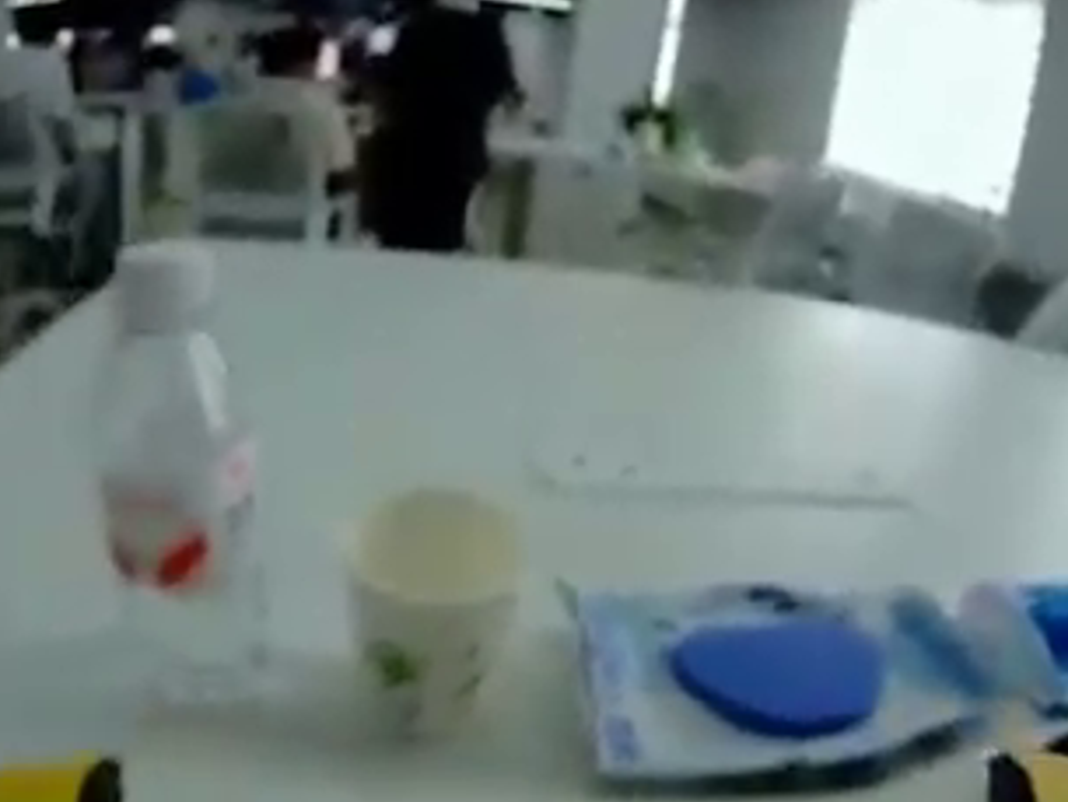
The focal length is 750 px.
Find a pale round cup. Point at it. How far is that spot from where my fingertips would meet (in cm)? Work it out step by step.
Where the fingertips would meet: pixel (536, 735), depth ≈ 12.4 cm
Pale round cup: pixel (432, 555), depth ≈ 27.7 cm
Ahead = object depth − fingertip depth = 27.7 − 12.4 = 15.3 cm
Right of the fingertips ≈ -4.2 cm
Down from the fingertips ≈ -1.0 cm
Straight-line distance = √(ahead² + right² + down²) = √(15.3² + (-4.2)² + (-1.0)²) = 15.9 cm
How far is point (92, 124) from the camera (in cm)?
265.9
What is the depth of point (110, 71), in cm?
258.7
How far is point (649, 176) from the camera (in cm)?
306.0
